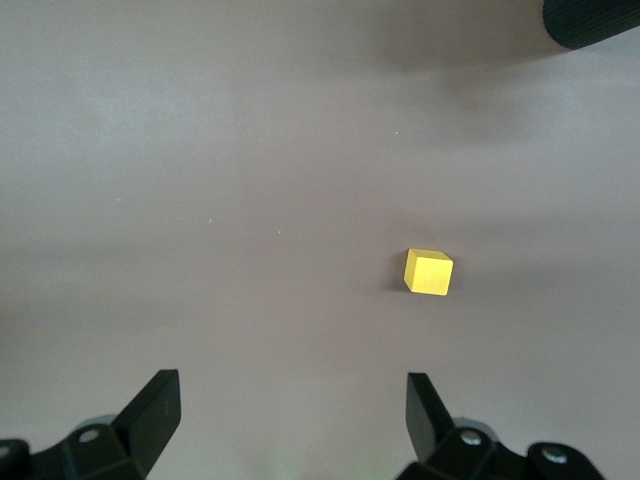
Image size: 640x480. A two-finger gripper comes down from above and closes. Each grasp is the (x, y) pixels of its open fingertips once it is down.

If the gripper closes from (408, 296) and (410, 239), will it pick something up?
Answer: Yes

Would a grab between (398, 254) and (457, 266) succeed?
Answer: Yes

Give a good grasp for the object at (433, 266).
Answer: [[399, 264], [453, 272]]

